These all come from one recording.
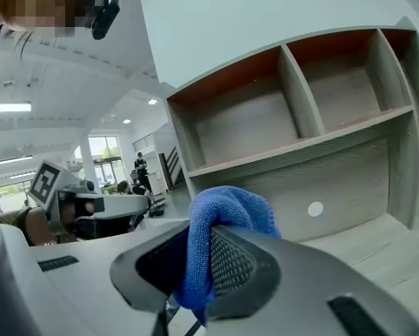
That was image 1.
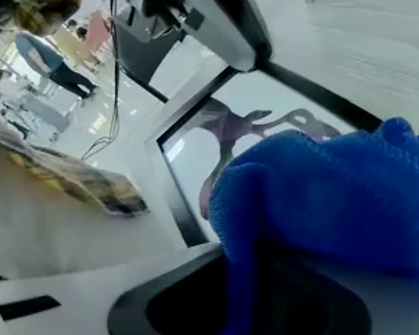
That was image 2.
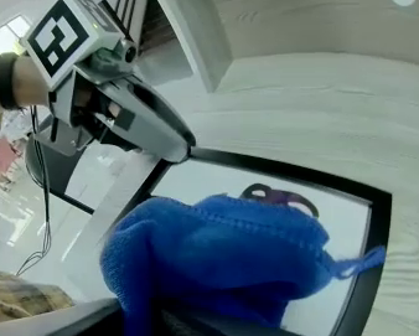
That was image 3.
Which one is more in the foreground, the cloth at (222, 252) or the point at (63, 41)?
The cloth at (222, 252).
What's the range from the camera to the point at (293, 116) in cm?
22 cm.
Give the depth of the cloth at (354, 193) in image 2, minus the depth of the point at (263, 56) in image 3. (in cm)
-28 cm.
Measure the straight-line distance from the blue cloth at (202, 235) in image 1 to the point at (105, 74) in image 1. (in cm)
246 cm.
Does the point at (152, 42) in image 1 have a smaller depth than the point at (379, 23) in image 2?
No.
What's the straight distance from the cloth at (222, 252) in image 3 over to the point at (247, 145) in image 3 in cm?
14 cm.
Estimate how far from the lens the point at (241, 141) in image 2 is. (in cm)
16 cm.
